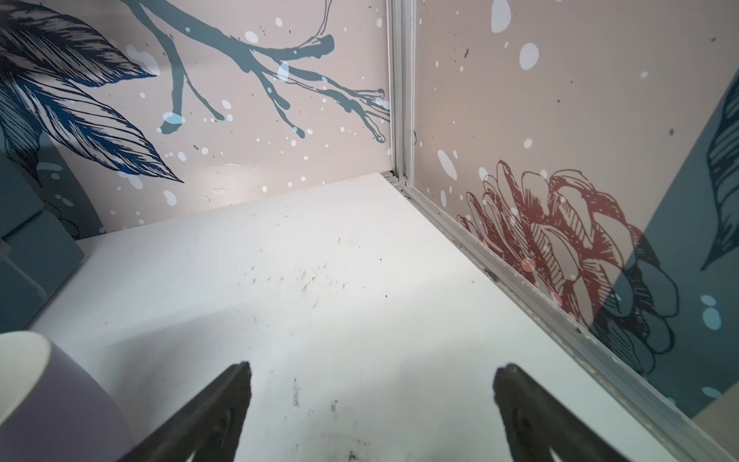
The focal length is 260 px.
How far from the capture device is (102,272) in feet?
1.133

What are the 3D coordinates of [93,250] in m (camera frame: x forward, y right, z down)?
(0.390, -0.418, 0.031)

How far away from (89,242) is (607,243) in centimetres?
70.3

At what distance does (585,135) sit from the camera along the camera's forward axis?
257 millimetres

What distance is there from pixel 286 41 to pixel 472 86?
34.0 centimetres

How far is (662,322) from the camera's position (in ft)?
0.773

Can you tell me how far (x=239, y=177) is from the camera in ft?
1.696

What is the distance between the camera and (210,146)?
1.582 feet

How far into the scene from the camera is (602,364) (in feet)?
0.821

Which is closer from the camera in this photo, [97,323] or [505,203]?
[97,323]

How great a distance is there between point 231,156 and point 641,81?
56.8cm

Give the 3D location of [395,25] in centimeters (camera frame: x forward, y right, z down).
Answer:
(47.8, 4.6, -34.9)

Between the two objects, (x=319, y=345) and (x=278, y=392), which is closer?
(x=278, y=392)

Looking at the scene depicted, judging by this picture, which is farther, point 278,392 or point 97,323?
point 97,323

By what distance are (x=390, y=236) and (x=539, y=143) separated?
0.209 metres

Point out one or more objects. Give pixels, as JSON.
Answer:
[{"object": "lilac mug", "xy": [52, 399]}]

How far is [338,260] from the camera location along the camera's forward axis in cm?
33.4

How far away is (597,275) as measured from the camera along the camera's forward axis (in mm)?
279
